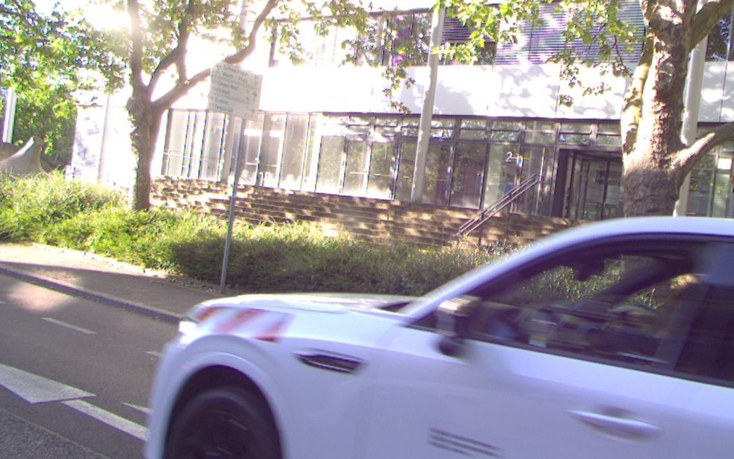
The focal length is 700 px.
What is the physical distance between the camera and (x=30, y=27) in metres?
22.2

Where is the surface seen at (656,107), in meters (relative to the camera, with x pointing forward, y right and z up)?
(8.33, 3.58, 1.45)

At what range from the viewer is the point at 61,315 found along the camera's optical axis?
29.2ft

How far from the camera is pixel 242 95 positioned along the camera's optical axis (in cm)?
1137

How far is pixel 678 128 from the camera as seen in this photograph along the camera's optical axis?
838cm

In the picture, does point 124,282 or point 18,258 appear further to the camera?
point 18,258

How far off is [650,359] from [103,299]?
342 inches

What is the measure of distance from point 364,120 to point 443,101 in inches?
239

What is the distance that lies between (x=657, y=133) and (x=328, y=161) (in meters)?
21.0

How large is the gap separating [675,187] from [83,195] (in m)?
12.7

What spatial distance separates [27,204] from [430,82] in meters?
10.8

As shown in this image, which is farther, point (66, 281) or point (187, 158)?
point (187, 158)

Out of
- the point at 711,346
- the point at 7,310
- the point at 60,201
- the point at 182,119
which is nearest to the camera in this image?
the point at 711,346

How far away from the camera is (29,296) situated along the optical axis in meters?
10.0

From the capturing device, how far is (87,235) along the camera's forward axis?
14392 mm

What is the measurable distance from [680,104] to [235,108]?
6685 mm

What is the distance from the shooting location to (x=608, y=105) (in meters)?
20.9

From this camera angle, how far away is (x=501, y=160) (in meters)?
24.2

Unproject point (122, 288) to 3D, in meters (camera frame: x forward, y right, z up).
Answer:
(11.28, -3.77, -0.88)

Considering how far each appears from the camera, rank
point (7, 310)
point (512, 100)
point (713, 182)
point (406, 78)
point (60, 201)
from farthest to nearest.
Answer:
1. point (512, 100)
2. point (713, 182)
3. point (60, 201)
4. point (406, 78)
5. point (7, 310)

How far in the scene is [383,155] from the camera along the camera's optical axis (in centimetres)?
3669

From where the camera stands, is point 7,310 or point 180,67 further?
point 180,67

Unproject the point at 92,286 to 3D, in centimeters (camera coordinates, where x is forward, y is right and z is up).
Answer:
(1123, -421, -84)
